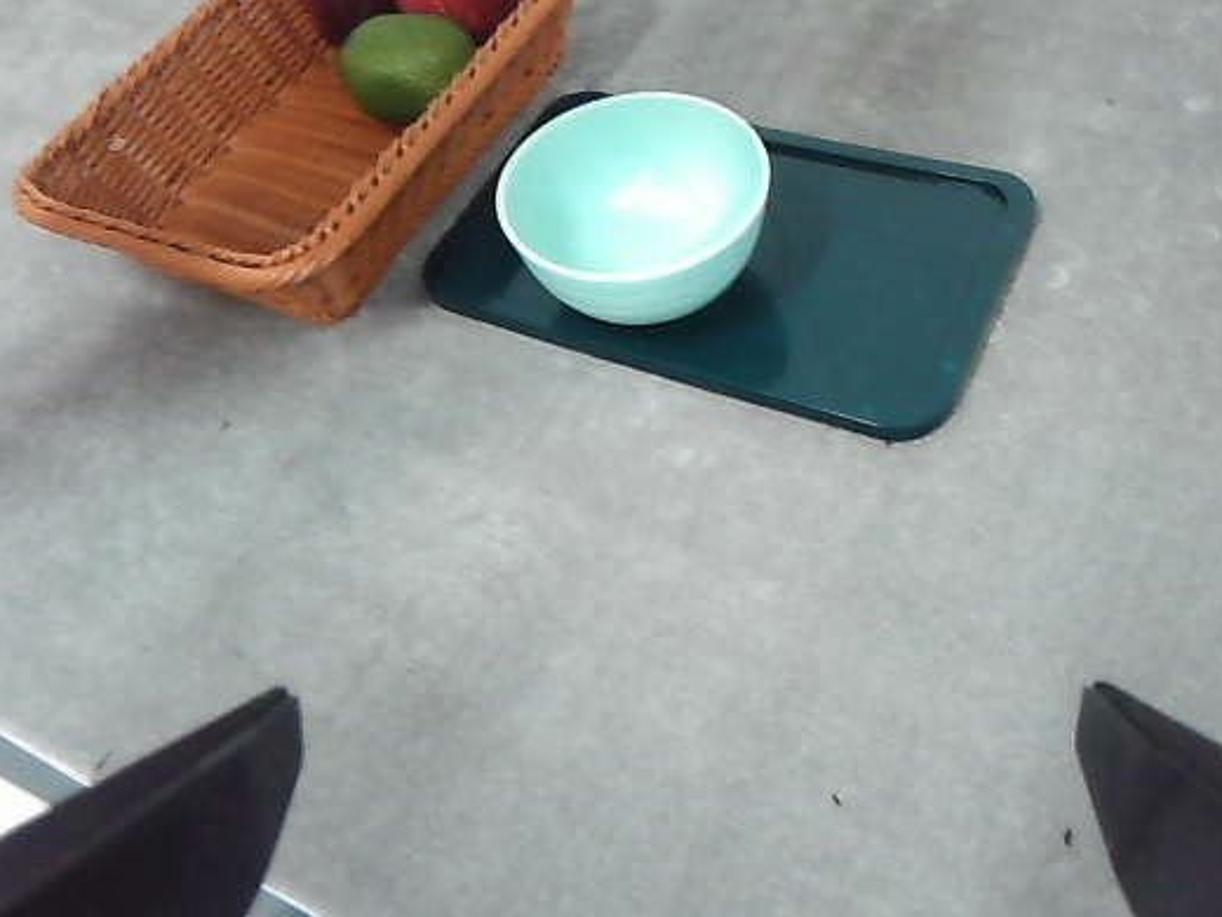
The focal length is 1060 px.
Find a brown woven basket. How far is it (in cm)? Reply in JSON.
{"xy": [224, 163], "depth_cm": 58.9}
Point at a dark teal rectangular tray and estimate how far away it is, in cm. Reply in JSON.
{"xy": [854, 316], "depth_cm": 47.7}
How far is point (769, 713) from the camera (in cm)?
38.0
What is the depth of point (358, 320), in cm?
51.9
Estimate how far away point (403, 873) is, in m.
0.364
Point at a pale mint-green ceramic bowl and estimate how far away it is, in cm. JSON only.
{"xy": [630, 203], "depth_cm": 51.1}
